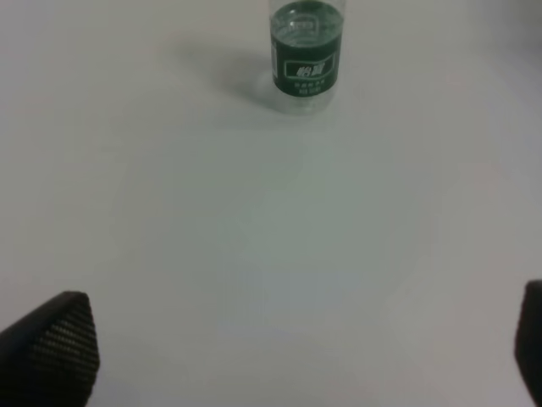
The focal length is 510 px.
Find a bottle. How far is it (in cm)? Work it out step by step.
Position in the image: (307, 52)
Opposite edges: (272, 56), (340, 56)
Size in the image = 340 − 272 = 68 px
True size ≈ 5.7 cm
Distance = focal length × true size ÷ size in the image = 510 × 5.7 ÷ 68 = 42.8 cm
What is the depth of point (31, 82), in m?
0.50
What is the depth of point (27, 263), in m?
0.37
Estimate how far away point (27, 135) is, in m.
0.46
